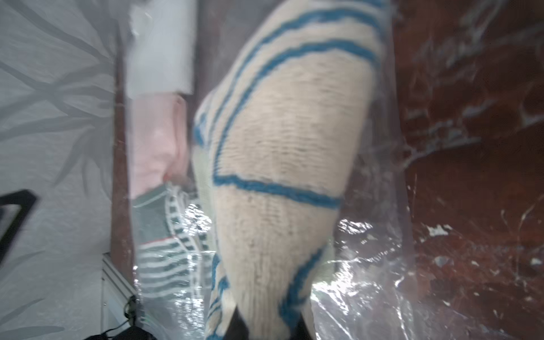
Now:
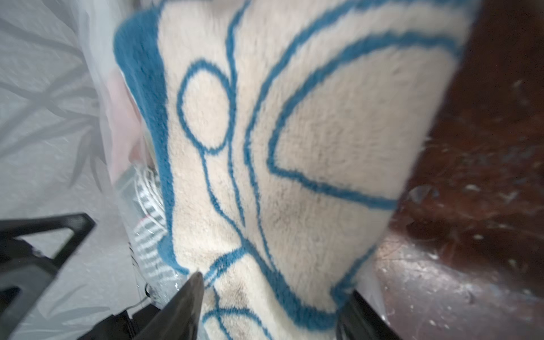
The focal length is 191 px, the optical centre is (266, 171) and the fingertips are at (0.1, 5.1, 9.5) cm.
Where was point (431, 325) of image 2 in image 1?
out of view
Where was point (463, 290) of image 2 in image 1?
[464, 327]
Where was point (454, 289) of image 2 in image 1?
[459, 326]
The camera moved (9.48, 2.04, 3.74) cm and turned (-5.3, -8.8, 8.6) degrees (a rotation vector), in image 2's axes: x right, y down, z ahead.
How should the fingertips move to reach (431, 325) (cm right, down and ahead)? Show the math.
In image 1: out of view, so can't triangulate
Depth ≈ 10.7 cm
Right of the camera ≈ 9.3 cm
Down from the camera ≈ 8.1 cm
Offset = (right, down, depth) − fingertips = (9.3, 8.1, 10.7) − (0.1, 5.1, 9.5) = (9.2, 3.0, 1.2) cm
Between the fingers? no
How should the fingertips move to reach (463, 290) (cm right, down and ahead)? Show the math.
In image 1: (464, 327)
Lens distortion: small
Without the rotation = (464, 327) rotated by (5.3, 8.8, -8.6) degrees = (544, 291)
Parallax in x = 544 − 463 = 81 px
Pixels from centre = 544 − 266 = 278 px
Depth = (focal length × move right − pixels from centre × move ahead) / parallax = (191 × 9.48 − 278 × 3.74) / 81 = (1810.68 − 1039.72) / 81 = 770.96 / 81 = 9.5 cm
Right of the camera ≈ 9.9 cm
Down from the camera ≈ 5.6 cm
Offset = (right, down, depth) − fingertips = (9.9, 5.6, 9.5) − (0.1, 5.1, 9.5) = (9.8, 0.5, 0.0) cm
Between the fingers? no
